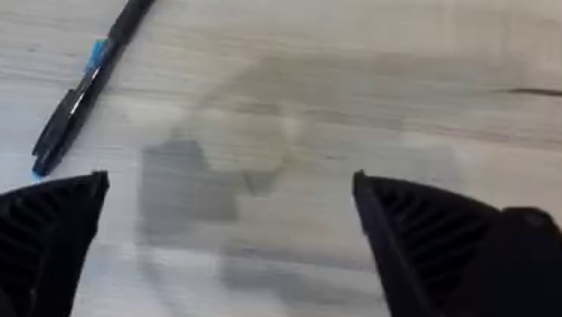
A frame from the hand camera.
The range from the camera to the spot at pixel column 246, row 183 is 34 centimetres.
From where the picture was taken, the spot at pixel column 470, row 20 is about 34 centimetres away.
Measured in 3D, the distance from the spot at pixel column 488, row 113 to the spot at pixel column 259, row 181 is 14 centimetres.
The estimated distance from the spot at pixel column 470, row 20 to the spot at pixel column 246, row 183 is 16 centimetres.
Relative to the camera, the spot at pixel column 259, row 181 sits at a depth of 34 centimetres.
Relative to the camera, the spot at pixel column 336, row 132 sits at a depth of 34 centimetres.
Along the camera's viewing axis, the spot at pixel column 488, row 113 is 34 centimetres out.
The camera is separated from the spot at pixel column 351, row 116 by 34 centimetres.
